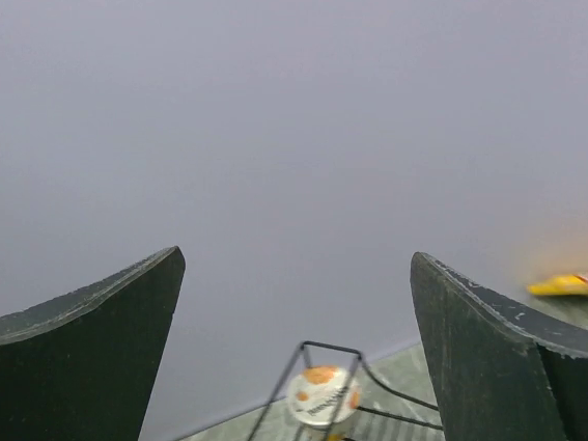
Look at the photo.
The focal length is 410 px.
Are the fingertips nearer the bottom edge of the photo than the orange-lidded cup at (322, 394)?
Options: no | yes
no
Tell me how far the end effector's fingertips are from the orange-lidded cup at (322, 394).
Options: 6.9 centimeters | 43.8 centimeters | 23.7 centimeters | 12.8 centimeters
43.8 centimeters
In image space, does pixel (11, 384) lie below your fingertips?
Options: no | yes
yes
